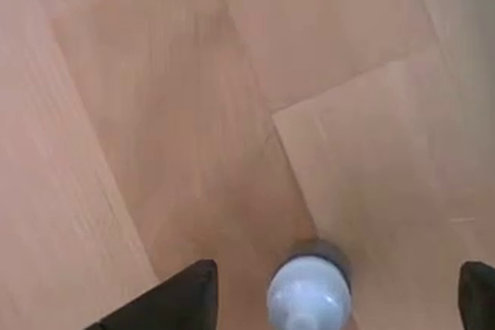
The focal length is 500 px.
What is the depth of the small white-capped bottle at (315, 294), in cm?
10.4
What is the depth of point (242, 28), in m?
0.135
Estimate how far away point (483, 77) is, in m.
0.128
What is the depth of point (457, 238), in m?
0.133
